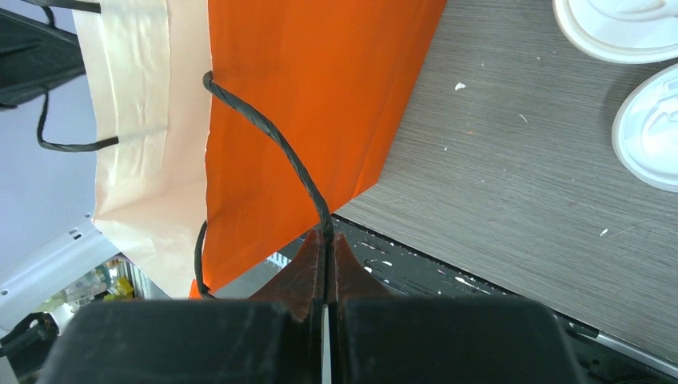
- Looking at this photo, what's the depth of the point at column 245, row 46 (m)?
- Roughly 0.151 m.
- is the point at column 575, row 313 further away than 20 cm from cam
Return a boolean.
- True
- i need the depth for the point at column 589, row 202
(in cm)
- Roughly 30.6 cm.
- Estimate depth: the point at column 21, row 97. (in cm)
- Roughly 22.5 cm.
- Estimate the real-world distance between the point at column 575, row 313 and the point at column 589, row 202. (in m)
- Roughly 0.118 m.
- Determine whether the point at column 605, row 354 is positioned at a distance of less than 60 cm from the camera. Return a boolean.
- True
